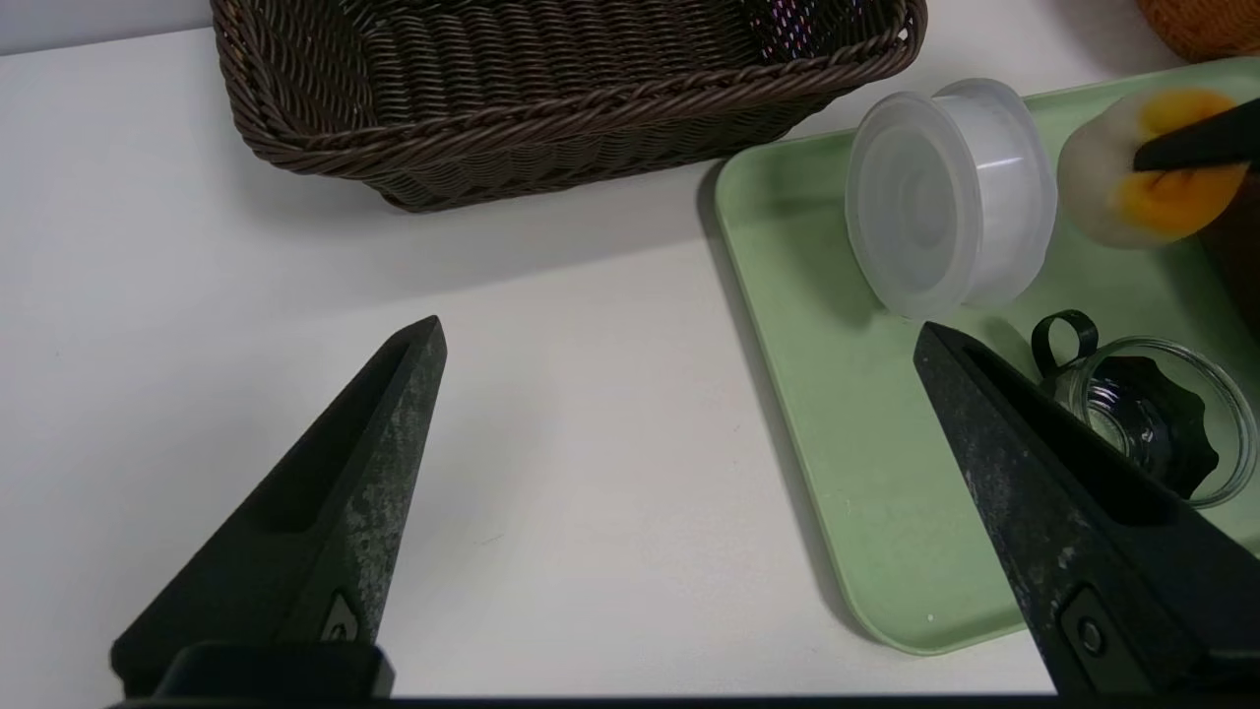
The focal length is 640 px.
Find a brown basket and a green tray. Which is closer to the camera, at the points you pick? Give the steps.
Brown basket: at (610, 101), depth ≈ 25.8 cm
Green tray: at (925, 587), depth ≈ 29.1 cm
Compare the depths: 25.8 < 29.1
Closer to the camera: brown basket
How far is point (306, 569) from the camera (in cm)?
6.9
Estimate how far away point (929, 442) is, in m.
0.315
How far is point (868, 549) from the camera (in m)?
0.296
